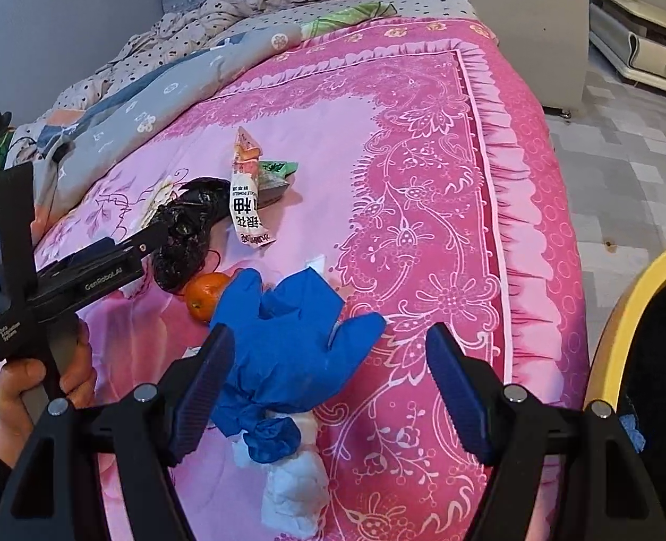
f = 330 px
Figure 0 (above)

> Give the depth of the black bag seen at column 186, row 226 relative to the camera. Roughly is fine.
282 millimeters.
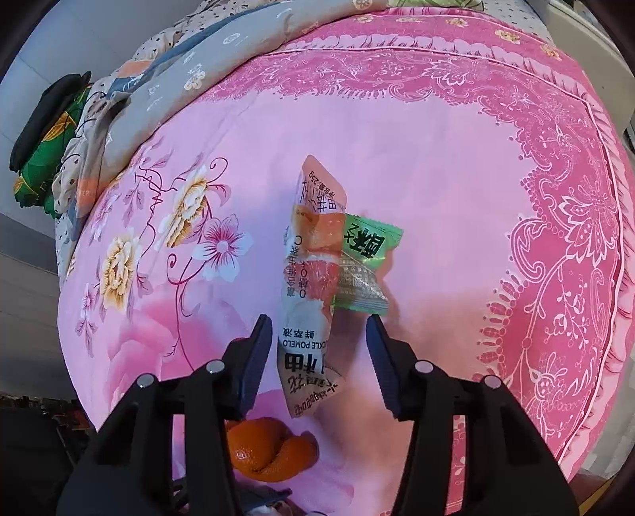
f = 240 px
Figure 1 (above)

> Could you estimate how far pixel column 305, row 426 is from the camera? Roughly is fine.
134 millimeters.
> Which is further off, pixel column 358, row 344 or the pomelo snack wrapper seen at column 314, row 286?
Pixel column 358, row 344.
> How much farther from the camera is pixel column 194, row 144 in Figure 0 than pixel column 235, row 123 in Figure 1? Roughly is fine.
219 millimeters.
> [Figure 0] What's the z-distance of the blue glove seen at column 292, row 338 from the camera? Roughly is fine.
171 millimeters.
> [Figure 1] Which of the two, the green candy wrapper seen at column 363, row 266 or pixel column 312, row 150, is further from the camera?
Pixel column 312, row 150.
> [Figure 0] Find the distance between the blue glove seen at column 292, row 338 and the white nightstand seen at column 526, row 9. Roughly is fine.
1216 millimeters.
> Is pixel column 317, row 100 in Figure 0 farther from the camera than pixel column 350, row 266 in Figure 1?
Yes.
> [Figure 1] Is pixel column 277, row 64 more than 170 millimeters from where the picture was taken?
Yes.
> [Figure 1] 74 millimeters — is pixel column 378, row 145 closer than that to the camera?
No.
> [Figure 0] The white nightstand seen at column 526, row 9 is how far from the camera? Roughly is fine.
669 millimeters.
